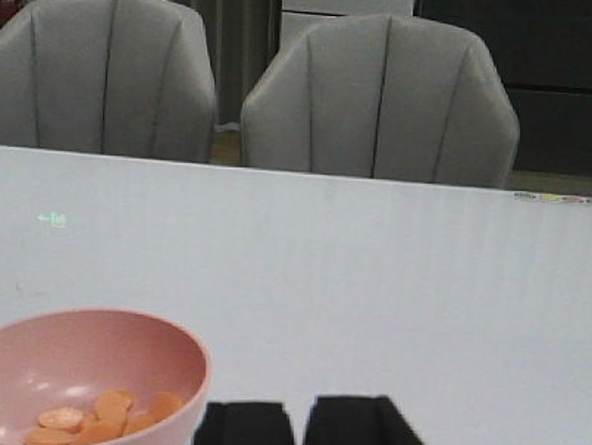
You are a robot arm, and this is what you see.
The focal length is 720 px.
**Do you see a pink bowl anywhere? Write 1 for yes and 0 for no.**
1

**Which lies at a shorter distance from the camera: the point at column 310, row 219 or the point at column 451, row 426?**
The point at column 451, row 426

